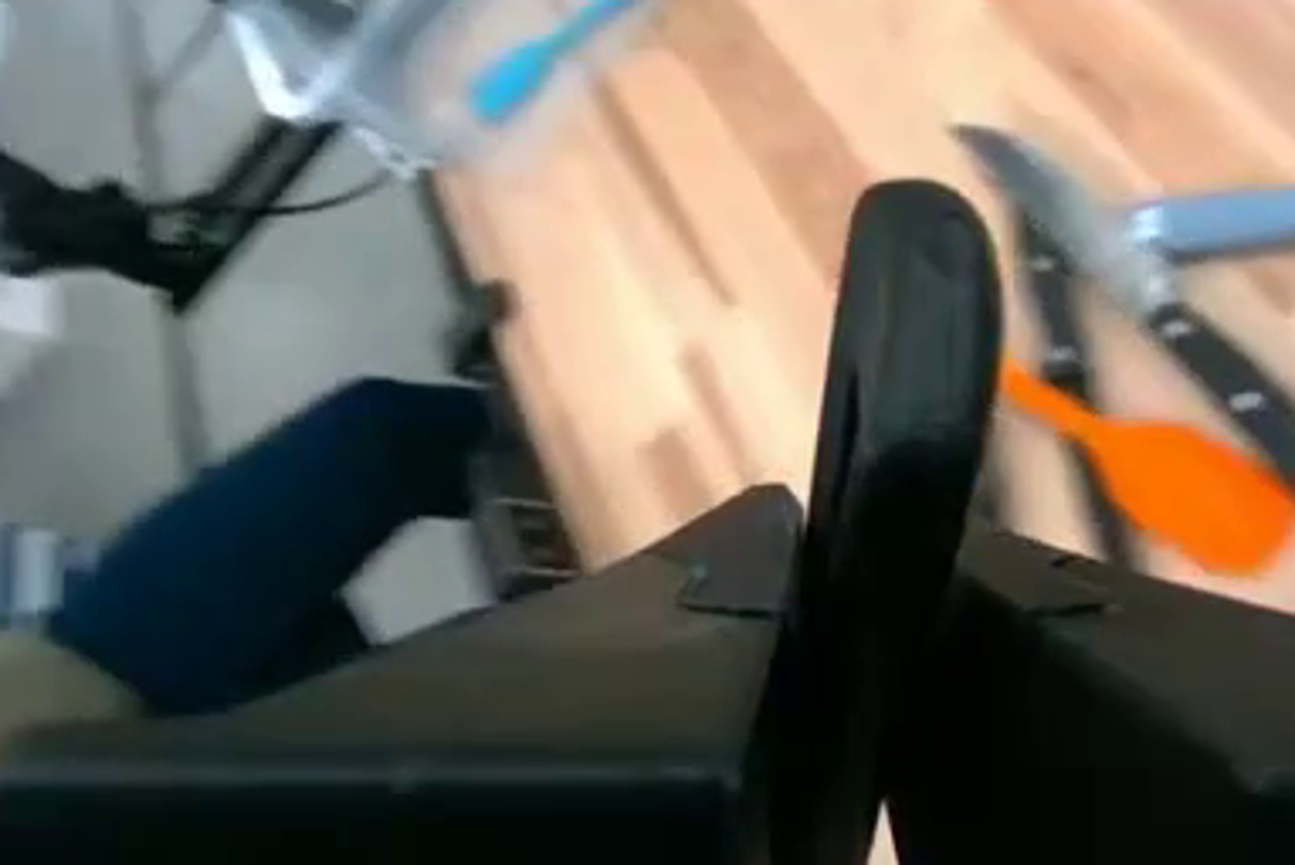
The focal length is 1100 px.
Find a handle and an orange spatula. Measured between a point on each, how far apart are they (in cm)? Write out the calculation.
Handle: at (1245, 395), depth ~ 37.5 cm
Orange spatula: at (1194, 493), depth ~ 38.8 cm
Gap in the image plane ~ 3.7 cm
Depth gap = 38.8 - 37.5 = 1.3 cm
Straight-line distance = sqrt(gap in the image plane**2 + depth gap**2) = sqrt(3.7**2 + 1.3**2) = 3.9 cm
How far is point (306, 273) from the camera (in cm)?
231.6
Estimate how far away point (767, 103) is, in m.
0.573
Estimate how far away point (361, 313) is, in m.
2.148
